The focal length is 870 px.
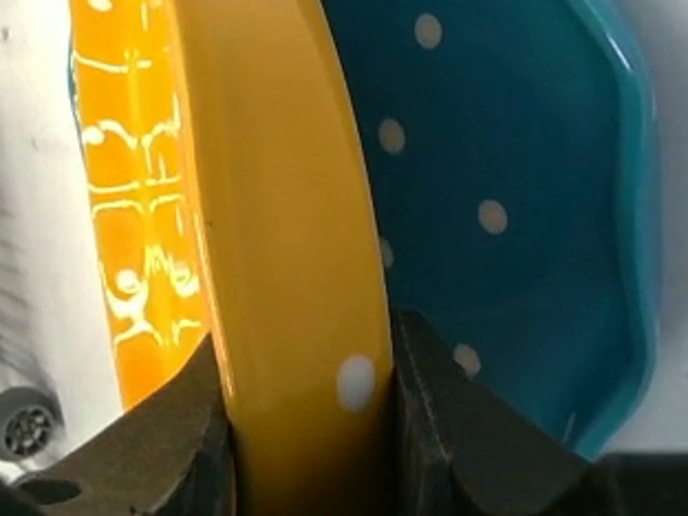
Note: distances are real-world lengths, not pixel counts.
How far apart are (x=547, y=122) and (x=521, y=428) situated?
8.3 centimetres

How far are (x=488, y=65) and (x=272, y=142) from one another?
77 millimetres

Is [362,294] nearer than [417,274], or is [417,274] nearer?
[362,294]

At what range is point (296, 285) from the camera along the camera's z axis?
0.104 meters

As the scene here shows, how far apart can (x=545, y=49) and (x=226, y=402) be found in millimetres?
91

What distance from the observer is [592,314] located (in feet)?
0.545

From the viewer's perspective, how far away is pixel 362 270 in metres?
0.110

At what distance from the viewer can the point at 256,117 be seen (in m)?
0.104

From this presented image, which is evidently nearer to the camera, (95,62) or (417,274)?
(417,274)

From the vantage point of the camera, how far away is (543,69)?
0.157 m

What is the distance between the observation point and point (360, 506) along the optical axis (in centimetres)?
11.4

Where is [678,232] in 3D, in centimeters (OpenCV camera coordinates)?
(6.1, -0.5, 16.1)

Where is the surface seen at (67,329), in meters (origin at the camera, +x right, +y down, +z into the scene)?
(-0.124, 0.032, 0.388)

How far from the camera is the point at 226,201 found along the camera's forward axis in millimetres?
101

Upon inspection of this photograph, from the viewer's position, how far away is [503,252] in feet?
0.588

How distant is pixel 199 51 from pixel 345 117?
0.021 metres

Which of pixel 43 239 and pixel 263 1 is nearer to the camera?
pixel 263 1
